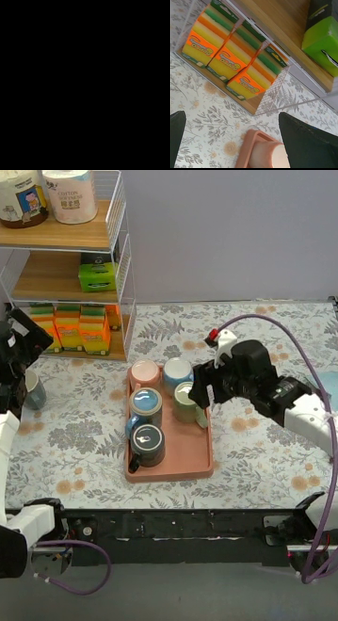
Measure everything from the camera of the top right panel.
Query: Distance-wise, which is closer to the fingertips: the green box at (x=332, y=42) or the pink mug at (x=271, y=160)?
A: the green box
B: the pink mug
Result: A: the green box
